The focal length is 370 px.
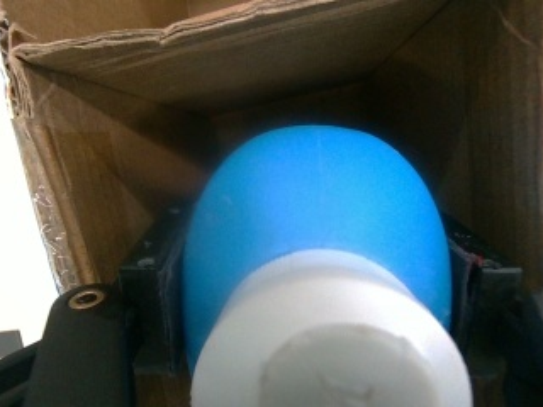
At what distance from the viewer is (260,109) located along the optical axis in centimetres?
21.7

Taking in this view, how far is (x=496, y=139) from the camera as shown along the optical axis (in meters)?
0.082

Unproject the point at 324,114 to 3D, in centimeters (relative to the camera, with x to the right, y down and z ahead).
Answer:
(3.1, -5.2, 21.5)

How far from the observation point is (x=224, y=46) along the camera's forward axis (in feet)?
0.262

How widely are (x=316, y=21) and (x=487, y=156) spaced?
5.0 centimetres

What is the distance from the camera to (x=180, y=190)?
0.145 metres

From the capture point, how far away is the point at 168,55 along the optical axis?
0.077 m

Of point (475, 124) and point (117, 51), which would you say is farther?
point (475, 124)

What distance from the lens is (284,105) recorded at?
0.708 ft

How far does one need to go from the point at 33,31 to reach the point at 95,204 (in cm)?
3.8

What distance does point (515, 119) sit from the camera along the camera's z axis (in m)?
0.074

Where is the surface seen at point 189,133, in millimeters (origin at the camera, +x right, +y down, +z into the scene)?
(-38, -32, 169)

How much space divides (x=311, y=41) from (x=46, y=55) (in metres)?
0.059

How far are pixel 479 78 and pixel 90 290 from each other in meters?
0.093

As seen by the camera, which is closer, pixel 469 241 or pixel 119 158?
pixel 469 241

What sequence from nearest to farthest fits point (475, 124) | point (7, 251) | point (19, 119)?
point (19, 119) < point (475, 124) < point (7, 251)

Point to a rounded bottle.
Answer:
(316, 229)

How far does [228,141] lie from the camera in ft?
0.727
